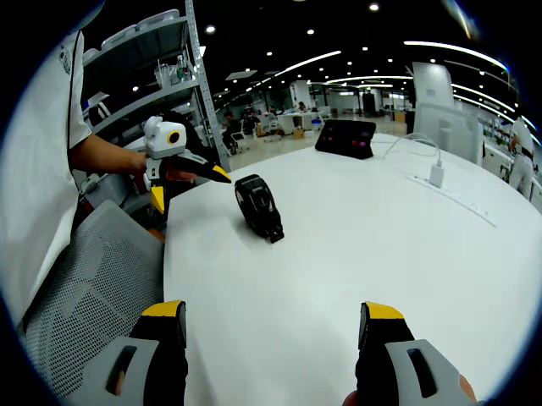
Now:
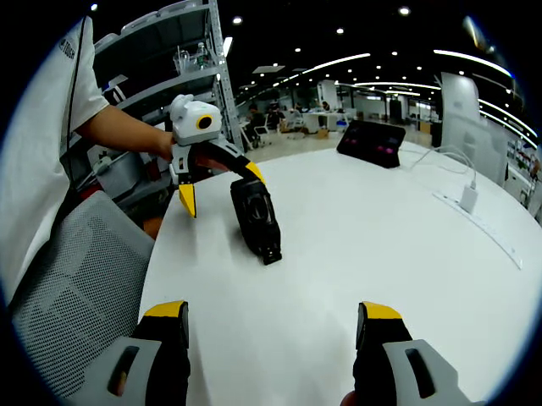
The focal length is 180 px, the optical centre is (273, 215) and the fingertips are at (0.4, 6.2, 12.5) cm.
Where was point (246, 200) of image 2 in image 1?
[252, 192]
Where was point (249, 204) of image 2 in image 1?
[255, 194]
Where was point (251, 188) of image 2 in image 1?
[253, 183]
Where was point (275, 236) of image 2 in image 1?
[277, 220]
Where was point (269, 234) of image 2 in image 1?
[272, 219]
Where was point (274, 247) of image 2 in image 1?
[277, 228]
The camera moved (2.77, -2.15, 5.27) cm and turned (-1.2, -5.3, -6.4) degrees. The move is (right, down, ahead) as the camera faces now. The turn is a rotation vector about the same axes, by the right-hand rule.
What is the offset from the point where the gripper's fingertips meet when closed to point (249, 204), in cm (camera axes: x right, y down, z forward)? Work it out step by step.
In image 1: (255, 194)
Lens distortion: small
With the camera's turn undone = (255, 194) rotated by (1.2, 5.3, 6.4) degrees = (274, 189)
Disparity in x = 274 - 249 = 25 px
Pixels from centre = 274 - 273 = 1 px
Depth = (focal length * move right - pixels from centre * move ahead) / disparity = (180 * 2.77 - 1 * 5.27) / 25 = (498.6 - 5.27) / 25 = 493.33 / 25 = 19.7 cm
Right of the camera = (x - centre x) * depth / focal length = (249 - 273) * 19.7 / 180 = -2.6 cm
Down from the camera = (y - centre y) * depth / focal length = (204 - 215) * 19.7 / 180 = -1.2 cm
From the fingertips = (right, down, depth) - fingertips = (-2.6, -1.2, 19.7) - (0.4, 6.2, 12.5) = (-3.0, -7.4, 7.2) cm
If I closed now, would that point be between the fingertips? no
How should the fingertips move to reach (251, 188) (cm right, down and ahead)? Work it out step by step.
In image 1: (253, 183)
Lens distortion: small
With the camera's turn undone = (253, 183) rotated by (1.2, 5.3, 6.4) degrees = (274, 178)
Disparity in x = 274 - 251 = 23 px
Pixels from centre = 274 - 273 = 1 px
Depth = (focal length * move right - pixels from centre * move ahead) / disparity = (180 * 2.77 - 1 * 5.27) / 23 = (498.6 - 5.27) / 23 = 493.33 / 23 = 21.4 cm
Right of the camera = (x - centre x) * depth / focal length = (251 - 273) * 21.4 / 180 = -2.6 cm
Down from the camera = (y - centre y) * depth / focal length = (188 - 215) * 21.4 / 180 = -3.2 cm
From the fingertips = (right, down, depth) - fingertips = (-2.6, -3.2, 21.4) - (0.4, 6.2, 12.5) = (-3.0, -9.4, 8.9) cm
If I closed now, would that point be between the fingertips? no
